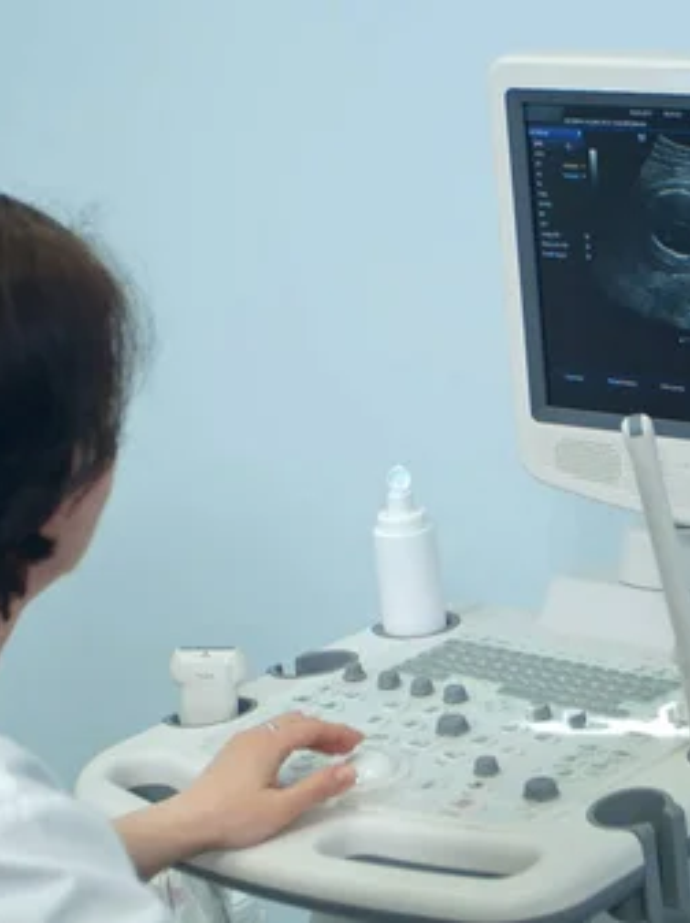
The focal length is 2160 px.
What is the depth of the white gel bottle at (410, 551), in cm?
164.4
